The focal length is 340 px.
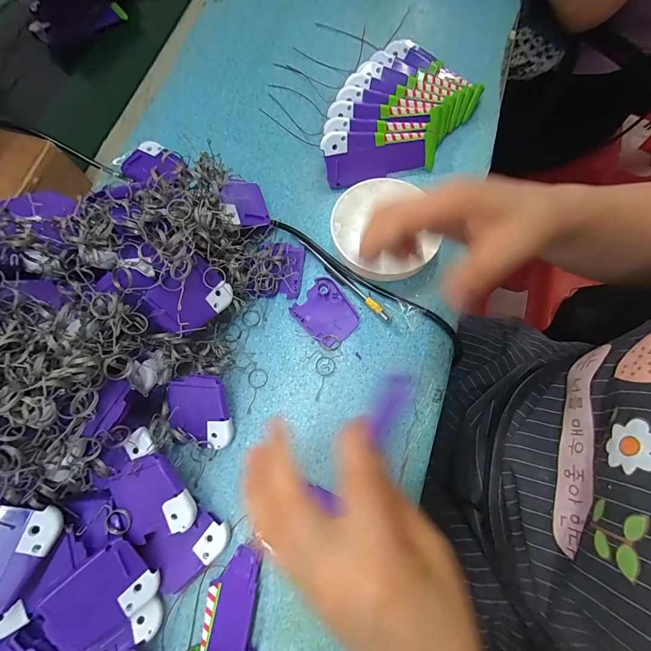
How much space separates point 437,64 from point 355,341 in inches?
13.31

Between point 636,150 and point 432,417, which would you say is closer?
point 432,417

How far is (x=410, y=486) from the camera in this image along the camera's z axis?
0.927 ft

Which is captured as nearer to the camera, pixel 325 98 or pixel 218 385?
pixel 218 385

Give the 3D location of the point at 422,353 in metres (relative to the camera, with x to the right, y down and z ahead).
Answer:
(0.091, 0.026, 0.317)

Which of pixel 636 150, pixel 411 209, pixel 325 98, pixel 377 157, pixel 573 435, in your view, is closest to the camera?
pixel 411 209

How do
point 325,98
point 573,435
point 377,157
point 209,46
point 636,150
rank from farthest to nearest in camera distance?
point 636,150 > point 209,46 > point 325,98 > point 377,157 > point 573,435

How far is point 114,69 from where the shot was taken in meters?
0.507

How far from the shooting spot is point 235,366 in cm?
31.7

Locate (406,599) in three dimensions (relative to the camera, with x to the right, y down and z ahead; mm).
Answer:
(34, 114, 140)

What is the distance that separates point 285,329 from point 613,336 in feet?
1.872

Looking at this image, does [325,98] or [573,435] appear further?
[325,98]

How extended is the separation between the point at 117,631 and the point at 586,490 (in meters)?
0.351

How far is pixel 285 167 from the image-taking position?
1.255 feet

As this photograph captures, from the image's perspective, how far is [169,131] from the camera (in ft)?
1.311

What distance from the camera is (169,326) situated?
0.873 feet

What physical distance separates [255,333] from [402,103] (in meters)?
0.291

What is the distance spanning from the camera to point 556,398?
29.9 centimetres

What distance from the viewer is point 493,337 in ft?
1.508

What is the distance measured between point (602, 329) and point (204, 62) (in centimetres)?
72.8

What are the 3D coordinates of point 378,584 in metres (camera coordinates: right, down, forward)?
(0.022, 0.108, 0.141)

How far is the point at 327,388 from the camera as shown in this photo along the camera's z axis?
0.310m

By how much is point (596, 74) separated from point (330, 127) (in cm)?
49.4
